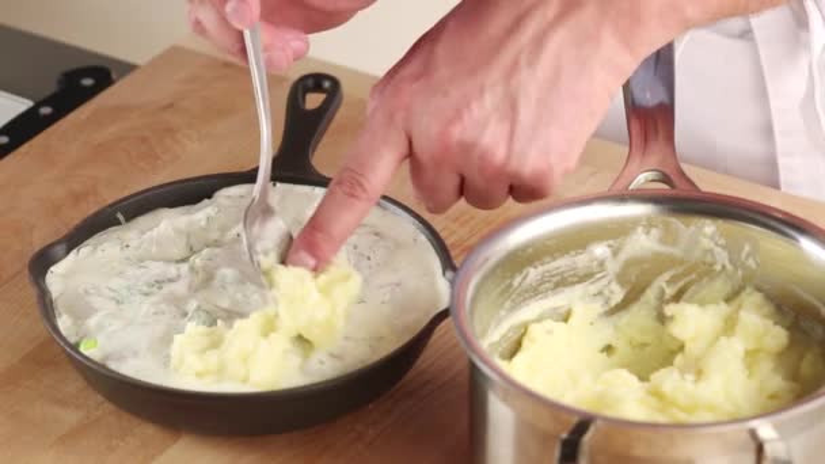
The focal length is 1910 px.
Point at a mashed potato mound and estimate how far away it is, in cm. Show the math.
Position in the image: (272, 331)
Edges: (185, 375), (360, 284)
Apparent size = sqrt((360 - 185)^2 + (375 - 284)^2) = 197 px
Real size: about 9.2 cm
Depth = focal length * real size / apparent size = 1910 * 9.2 / 197 = 89.2 cm
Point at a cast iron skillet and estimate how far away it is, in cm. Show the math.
Position in the image: (240, 403)
Edges: (151, 419), (338, 82)
Apparent size = sqrt((338 - 151)^2 + (419 - 82)^2) = 385 px
Real size: about 17.6 cm
Depth = focal length * real size / apparent size = 1910 * 17.6 / 385 = 87.3 cm
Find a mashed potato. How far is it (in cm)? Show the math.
Position in the image: (673, 358)
Edges: (500, 361), (822, 358)
Apparent size = sqrt((822 - 500)^2 + (361 - 358)^2) = 322 px
Real size: about 14.5 cm
Depth = focal length * real size / apparent size = 1910 * 14.5 / 322 = 86.0 cm
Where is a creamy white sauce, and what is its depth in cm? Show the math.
Position in the image: (220, 285)
Edges: (52, 291), (443, 277)
Apparent size = sqrt((443 - 52)^2 + (291 - 277)^2) = 391 px
Real size: about 19.2 cm
Depth = focal length * real size / apparent size = 1910 * 19.2 / 391 = 93.8 cm
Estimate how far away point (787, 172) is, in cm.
113.2
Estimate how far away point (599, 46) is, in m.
0.892
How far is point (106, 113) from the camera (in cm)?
118.0
